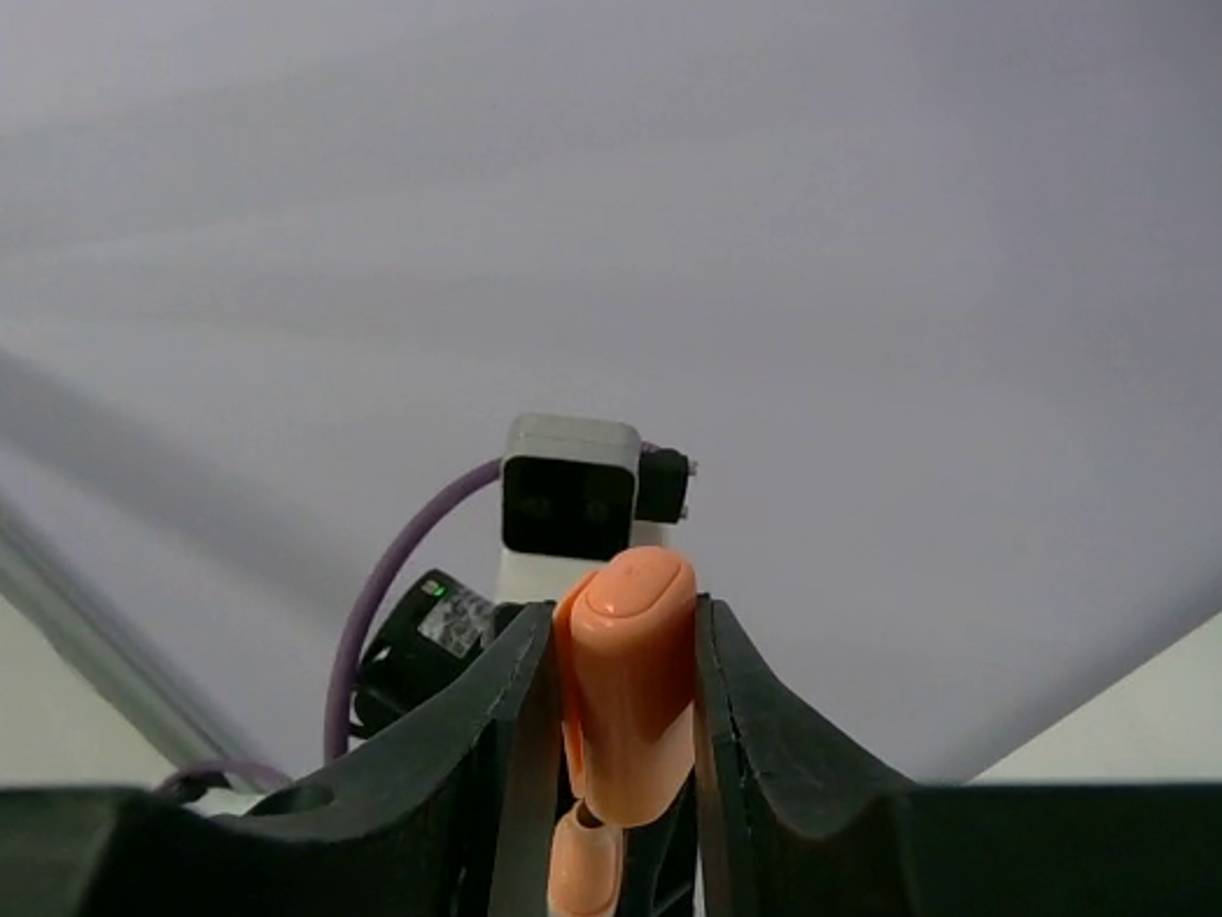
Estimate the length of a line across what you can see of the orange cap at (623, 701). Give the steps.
Real span ≈ 4.7 cm
Edges: (622, 827), (626, 551)
Span in the image = √((626 − 622)² + (827 − 551)²) = 276 px
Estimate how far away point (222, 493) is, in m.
0.719
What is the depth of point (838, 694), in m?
0.711
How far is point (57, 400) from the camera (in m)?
0.713
